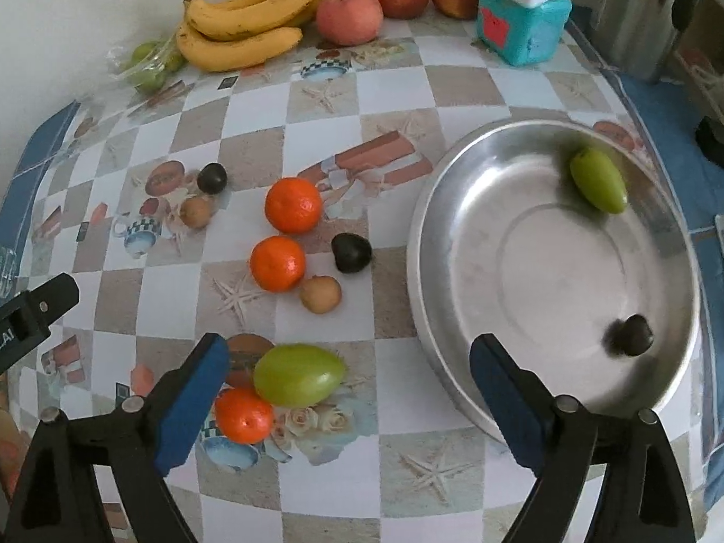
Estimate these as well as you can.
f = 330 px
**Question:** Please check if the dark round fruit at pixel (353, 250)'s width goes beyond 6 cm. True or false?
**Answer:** False

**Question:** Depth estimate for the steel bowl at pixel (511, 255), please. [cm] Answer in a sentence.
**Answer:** The depth of the steel bowl at pixel (511, 255) is 20.3 cm.

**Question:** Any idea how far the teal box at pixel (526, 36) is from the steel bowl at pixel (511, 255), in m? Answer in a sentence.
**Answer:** The straight-line distance between the teal box at pixel (526, 36) and the steel bowl at pixel (511, 255) is 0.216 m.

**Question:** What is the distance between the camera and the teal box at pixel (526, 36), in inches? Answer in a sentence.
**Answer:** The teal box at pixel (526, 36) has a depth from the camera of 8.8 in.

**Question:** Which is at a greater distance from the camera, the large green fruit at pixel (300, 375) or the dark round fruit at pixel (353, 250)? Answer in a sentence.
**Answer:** Between the large green fruit at pixel (300, 375) and the dark round fruit at pixel (353, 250), the object deeper in the scene is the dark round fruit.

